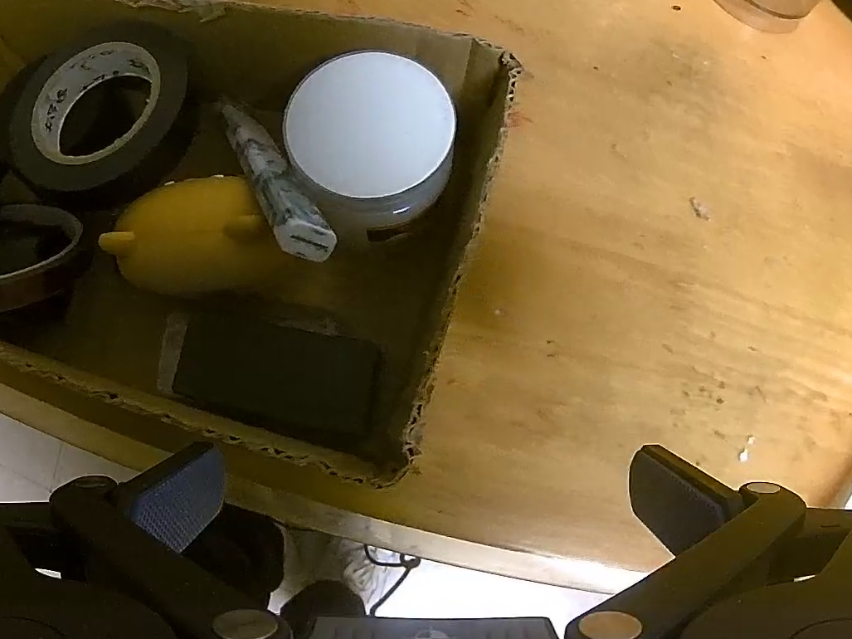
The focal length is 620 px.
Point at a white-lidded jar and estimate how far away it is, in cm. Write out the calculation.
Position in the image: (370, 121)
Edges: (305, 185), (447, 92)
Apparent span = √((447 - 305)² + (185 - 92)²) = 170 px
Actual span ≈ 5.3 cm
Depth = focal length · actual span / apparent span = 620 · 5.3 / 170 = 19.3 cm
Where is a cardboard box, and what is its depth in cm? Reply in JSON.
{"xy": [393, 294], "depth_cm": 23.6}
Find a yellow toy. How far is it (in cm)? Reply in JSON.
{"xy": [195, 237], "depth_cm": 18.9}
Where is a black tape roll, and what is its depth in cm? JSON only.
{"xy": [52, 118], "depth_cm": 19.4}
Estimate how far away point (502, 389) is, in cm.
23.5
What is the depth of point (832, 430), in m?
0.23
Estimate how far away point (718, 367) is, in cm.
24.0
